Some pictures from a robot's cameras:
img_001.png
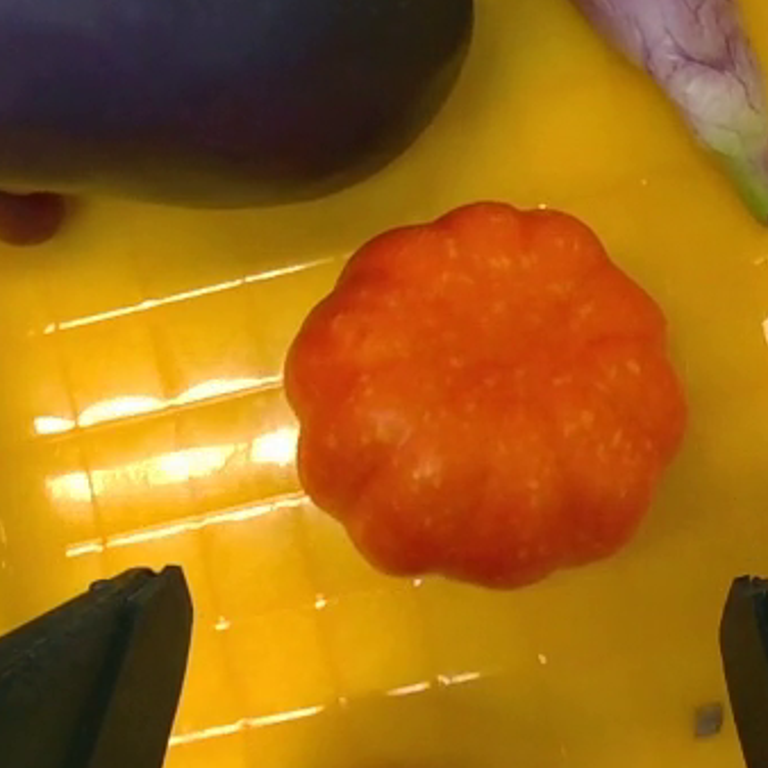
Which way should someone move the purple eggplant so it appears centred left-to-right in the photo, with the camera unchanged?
right
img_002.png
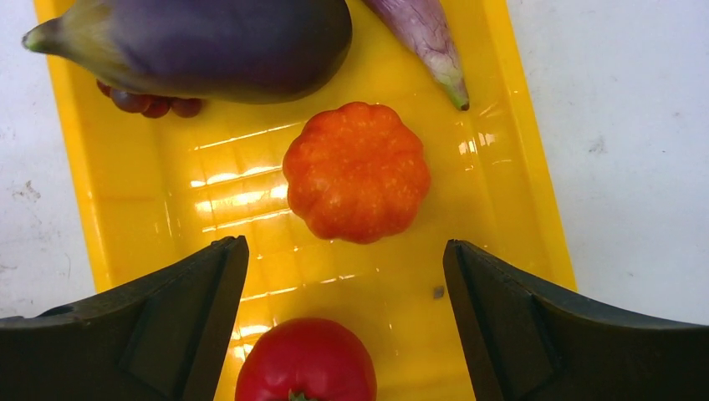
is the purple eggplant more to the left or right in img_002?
left
